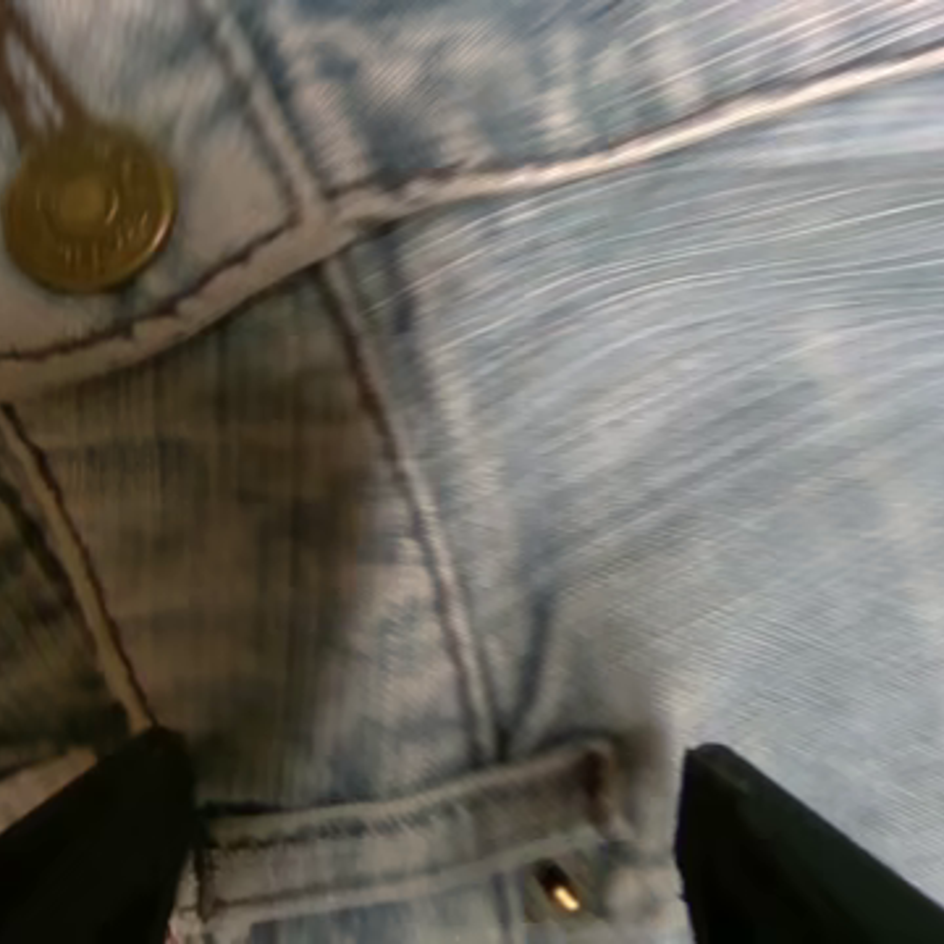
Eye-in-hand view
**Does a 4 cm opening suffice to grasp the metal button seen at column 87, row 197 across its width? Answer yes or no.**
yes

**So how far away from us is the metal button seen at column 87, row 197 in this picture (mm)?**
92 mm

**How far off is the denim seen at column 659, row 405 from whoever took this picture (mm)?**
115 mm

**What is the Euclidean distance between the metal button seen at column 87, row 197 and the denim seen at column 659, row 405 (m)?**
0.075 m

